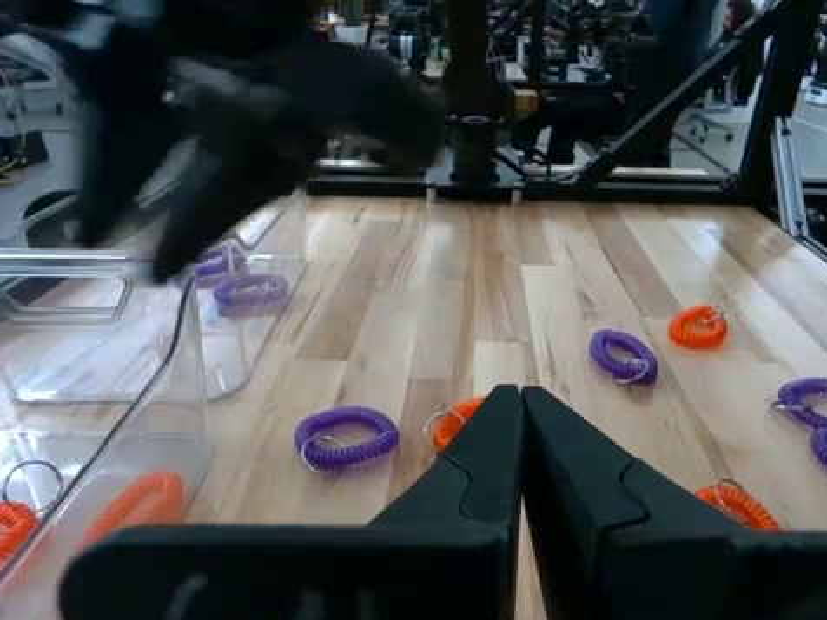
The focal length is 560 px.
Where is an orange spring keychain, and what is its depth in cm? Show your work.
Pixel: (699, 327)
Edge pixels: (669, 326), (727, 326)
Apparent span = 727 - 669 = 58 px
True span: about 4.3 cm
Distance from the camera = focal length * true span / apparent span = 560 * 4.3 / 58 = 41.5 cm
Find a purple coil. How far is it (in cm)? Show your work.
Pixel: (330, 459)
Edge pixels: (298, 447), (395, 425)
Apparent span = sqrt((395 - 298)^2 + (447 - 425)^2) = 99 px
True span: about 5.3 cm
Distance from the camera = focal length * true span / apparent span = 560 * 5.3 / 99 = 30.0 cm
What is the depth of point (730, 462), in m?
0.307
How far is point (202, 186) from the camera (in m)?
0.200
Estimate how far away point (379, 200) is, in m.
0.697
